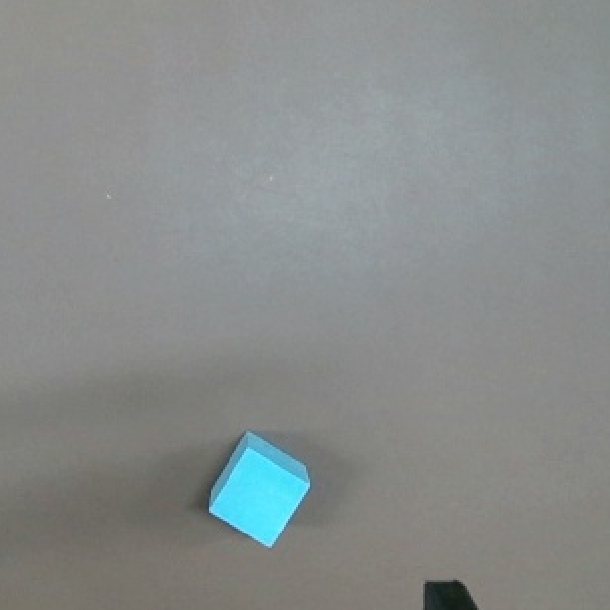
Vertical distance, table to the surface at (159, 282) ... 0.000 meters
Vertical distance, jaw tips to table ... 0.492 meters
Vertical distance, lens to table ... 0.651 meters
